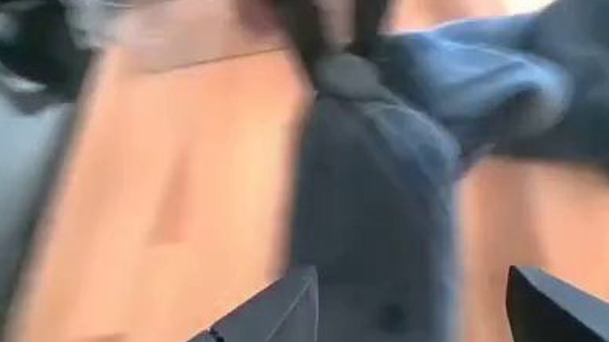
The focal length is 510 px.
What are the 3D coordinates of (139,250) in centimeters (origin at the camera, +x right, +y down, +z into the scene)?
(-12.9, 6.4, 41.9)

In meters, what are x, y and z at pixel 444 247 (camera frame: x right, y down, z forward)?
(0.044, 0.024, 0.153)

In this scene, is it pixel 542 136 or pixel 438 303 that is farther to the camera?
pixel 542 136

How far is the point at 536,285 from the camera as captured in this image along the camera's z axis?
86 millimetres

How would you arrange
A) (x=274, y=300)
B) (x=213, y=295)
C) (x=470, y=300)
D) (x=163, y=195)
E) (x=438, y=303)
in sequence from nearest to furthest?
(x=274, y=300)
(x=438, y=303)
(x=470, y=300)
(x=213, y=295)
(x=163, y=195)

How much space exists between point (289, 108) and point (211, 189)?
9.8 centimetres

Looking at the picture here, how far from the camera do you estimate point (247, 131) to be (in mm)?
456

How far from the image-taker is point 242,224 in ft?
1.327

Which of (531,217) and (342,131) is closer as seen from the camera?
(342,131)

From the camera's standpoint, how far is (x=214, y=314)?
0.370m

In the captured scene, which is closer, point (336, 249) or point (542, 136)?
point (336, 249)

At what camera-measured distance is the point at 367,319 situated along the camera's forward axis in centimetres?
16.9

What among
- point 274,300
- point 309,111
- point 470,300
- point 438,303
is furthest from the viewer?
point 470,300

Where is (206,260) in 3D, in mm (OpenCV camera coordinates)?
(-73, 68, 396)

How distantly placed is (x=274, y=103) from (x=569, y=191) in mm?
259

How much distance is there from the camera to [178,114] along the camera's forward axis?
49.0 centimetres

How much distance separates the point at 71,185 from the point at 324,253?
1.219 feet

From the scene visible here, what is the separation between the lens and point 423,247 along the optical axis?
0.509 feet

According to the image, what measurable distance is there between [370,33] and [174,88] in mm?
373

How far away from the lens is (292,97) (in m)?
0.462

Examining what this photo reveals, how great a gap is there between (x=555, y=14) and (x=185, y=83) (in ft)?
1.107

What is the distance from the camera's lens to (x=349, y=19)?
0.169 m

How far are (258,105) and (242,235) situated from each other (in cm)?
12.9
